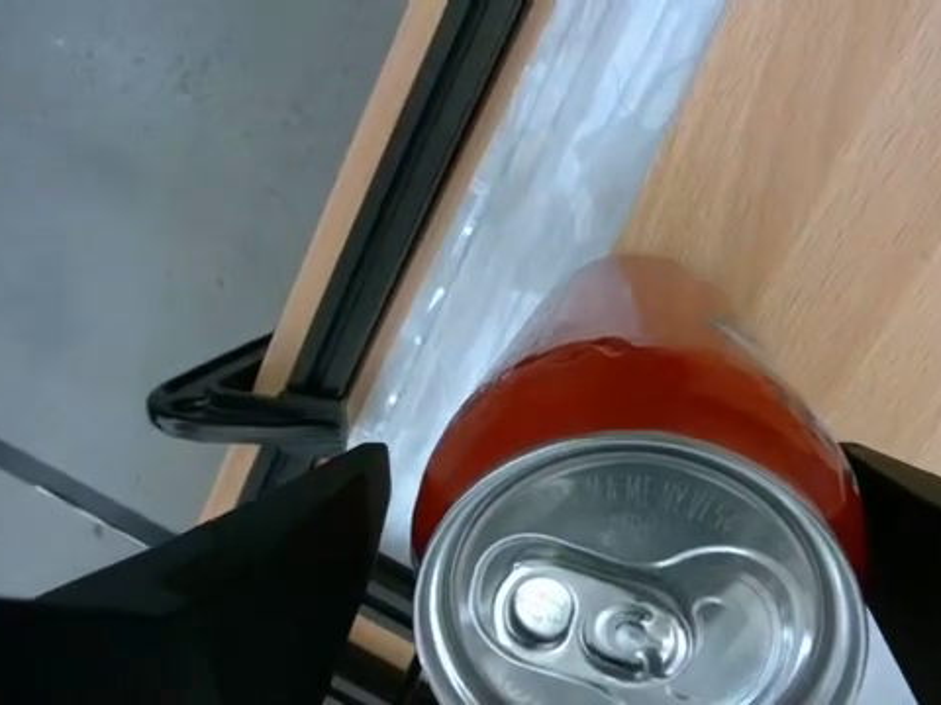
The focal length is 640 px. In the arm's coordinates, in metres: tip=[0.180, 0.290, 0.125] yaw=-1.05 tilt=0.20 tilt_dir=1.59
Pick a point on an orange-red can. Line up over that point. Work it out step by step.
Orange-red can: pixel (636, 423)
Spot straight below the gripper: (601, 469)
Error right in the picture ≈ 0.007 m
Error up in the picture ≈ 0.020 m
Picture right, in the arm's axes = (cos(yaw), sin(yaw)) = (cos(-1.05), sin(-1.05)) = (0.498, -0.867)
Picture up, in the arm's axes = (-sin(yaw), cos(yaw)) = (0.867, 0.498)
Move = error right × picture right + error up × picture up = 0.007 × (0.498, -0.867) + 0.020 × (0.867, 0.498) = (0.021, 0.004) m
New position = tip + move = (0.180, 0.290) + (0.021, 0.004) = (0.201, 0.294) m
Distance to move = √(0.021² + 0.004²) = 0.021 m
Lined up already (within 0.02 m)? 0.021 ≥ 0.02, so no
